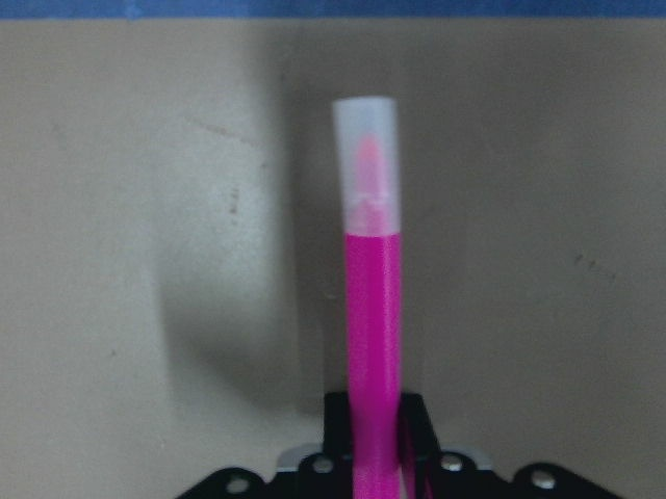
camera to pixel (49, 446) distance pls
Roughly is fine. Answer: 0.15 m.
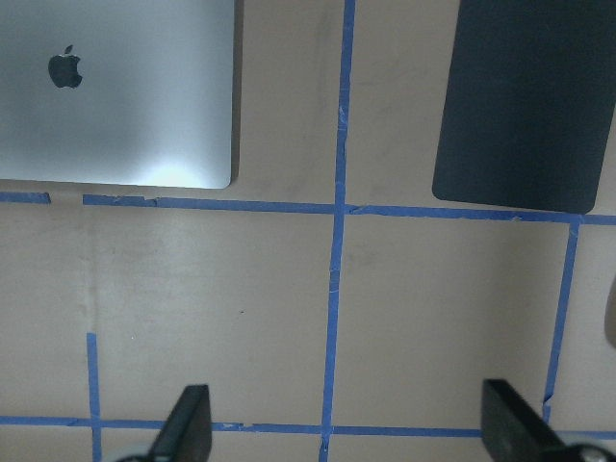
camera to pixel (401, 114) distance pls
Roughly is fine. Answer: 0.42 m.
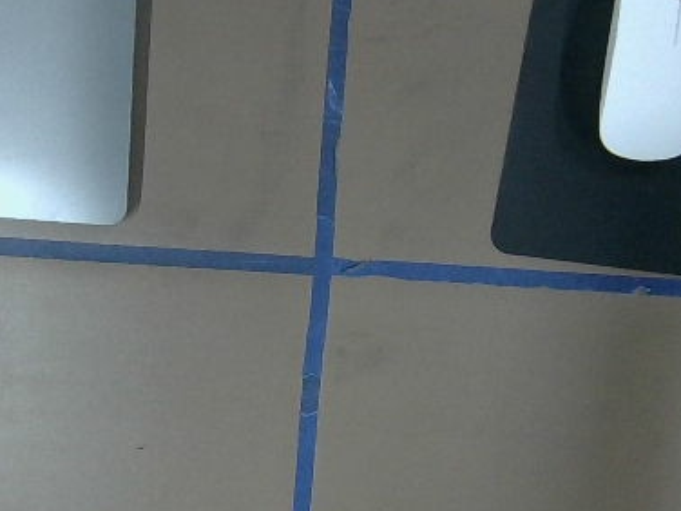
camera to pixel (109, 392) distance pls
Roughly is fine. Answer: 0.45 m.
